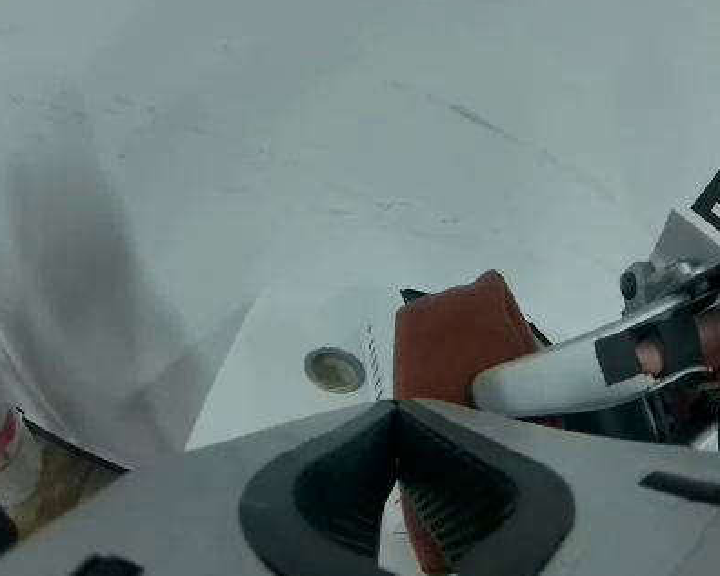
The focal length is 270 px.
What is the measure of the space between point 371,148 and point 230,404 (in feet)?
0.997

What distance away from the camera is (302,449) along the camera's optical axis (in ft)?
0.231

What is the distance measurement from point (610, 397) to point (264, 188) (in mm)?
357

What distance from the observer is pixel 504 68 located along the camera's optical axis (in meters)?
0.251

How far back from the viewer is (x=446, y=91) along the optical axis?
0.879ft

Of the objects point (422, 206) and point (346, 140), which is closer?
point (346, 140)

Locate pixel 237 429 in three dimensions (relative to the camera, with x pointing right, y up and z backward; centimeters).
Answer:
(-10.1, -11.6, -20.6)

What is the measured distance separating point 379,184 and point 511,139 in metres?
0.188

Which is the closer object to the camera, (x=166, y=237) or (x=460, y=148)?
(x=460, y=148)

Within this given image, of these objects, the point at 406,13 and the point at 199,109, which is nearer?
the point at 406,13

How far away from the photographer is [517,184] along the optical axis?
324 millimetres

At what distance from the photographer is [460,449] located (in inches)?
2.70

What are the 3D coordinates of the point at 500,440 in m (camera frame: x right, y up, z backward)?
(0.040, -0.045, -0.068)

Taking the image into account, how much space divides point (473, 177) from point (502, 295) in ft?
0.819

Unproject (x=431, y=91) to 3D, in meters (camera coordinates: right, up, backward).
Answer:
(0.080, 0.230, -0.268)

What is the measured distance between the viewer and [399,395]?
14.8 cm

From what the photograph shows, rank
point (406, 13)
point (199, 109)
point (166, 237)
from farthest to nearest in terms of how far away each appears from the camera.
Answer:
point (166, 237), point (199, 109), point (406, 13)

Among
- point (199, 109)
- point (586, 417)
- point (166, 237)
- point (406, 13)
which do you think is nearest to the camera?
point (586, 417)

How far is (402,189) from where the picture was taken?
1.062ft

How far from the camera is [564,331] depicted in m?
0.461

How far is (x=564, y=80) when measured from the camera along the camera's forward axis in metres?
0.253

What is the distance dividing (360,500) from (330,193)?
1.005ft

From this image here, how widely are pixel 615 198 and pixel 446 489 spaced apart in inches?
20.67
